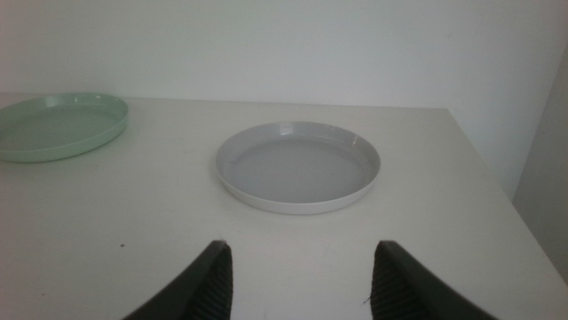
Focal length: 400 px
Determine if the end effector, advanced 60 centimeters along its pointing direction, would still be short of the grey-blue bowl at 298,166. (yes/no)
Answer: No.
